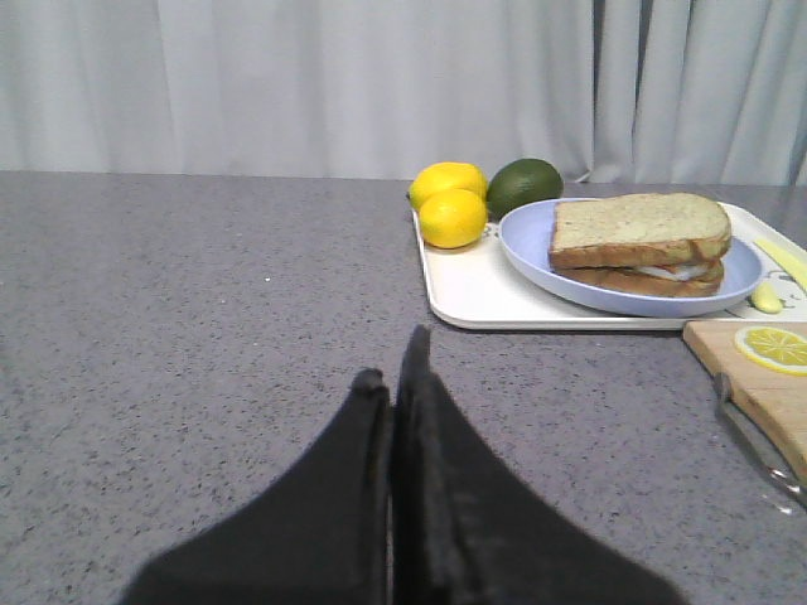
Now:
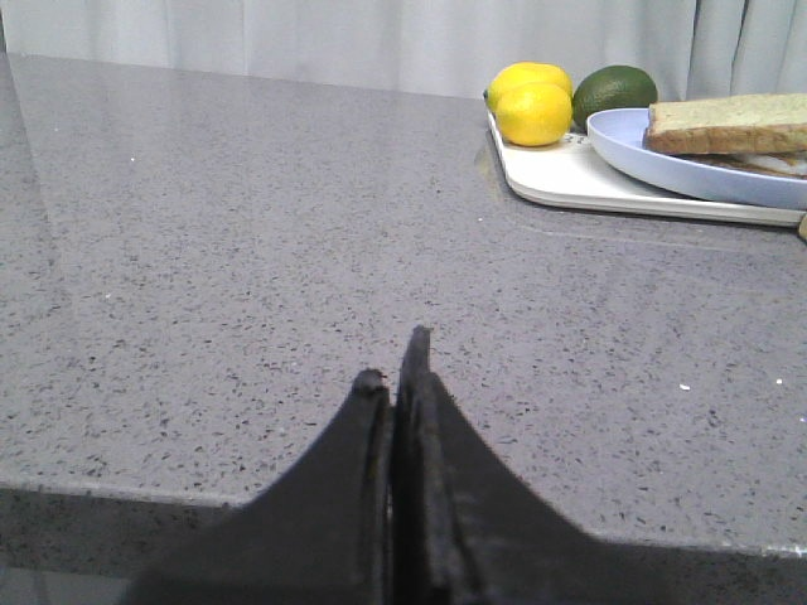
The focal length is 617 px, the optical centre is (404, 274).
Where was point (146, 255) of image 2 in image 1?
[102, 451]
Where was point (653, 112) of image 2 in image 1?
[556, 218]
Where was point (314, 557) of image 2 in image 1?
on the gripper
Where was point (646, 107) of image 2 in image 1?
[552, 202]
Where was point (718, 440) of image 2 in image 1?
out of view
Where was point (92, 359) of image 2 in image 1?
[67, 596]
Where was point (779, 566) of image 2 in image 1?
out of view
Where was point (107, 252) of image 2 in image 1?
[66, 452]
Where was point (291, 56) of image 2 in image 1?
[223, 152]
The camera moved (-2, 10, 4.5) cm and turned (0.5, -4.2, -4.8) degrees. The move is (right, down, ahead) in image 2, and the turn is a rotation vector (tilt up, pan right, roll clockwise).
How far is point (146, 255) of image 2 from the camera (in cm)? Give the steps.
Match in image 1: (102, 451)
Lens distortion: small
Without the rotation = (102, 451) rotated by (-0.5, 4.2, 4.8) degrees = (142, 428)
Shift in y = 428 - 255 = 173 px
Pixels from centre = 428 - 274 = 154 px
Depth = (focal length · move down - pixels from centre · move ahead) / shift = (617 · 10 - 154 · 4.5) / 173 = (6170 - 693) / 173 = 5477 / 173 = 31.7 cm
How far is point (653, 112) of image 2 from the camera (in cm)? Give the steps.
Match in image 1: (556, 218)
Lens distortion: small
Without the rotation = (556, 218) rotated by (-0.5, 4.2, 4.8) degrees = (609, 237)
Shift in y = 237 - 112 = 125 px
Pixels from centre = 237 - 274 = -37 px
Depth = (focal length · move down - pixels from centre · move ahead) / shift = (617 · 10 - (-37) · 4.5) / 125 = (6170 - (-166.5)) / 125 = 6336.5 / 125 = 50.7 cm
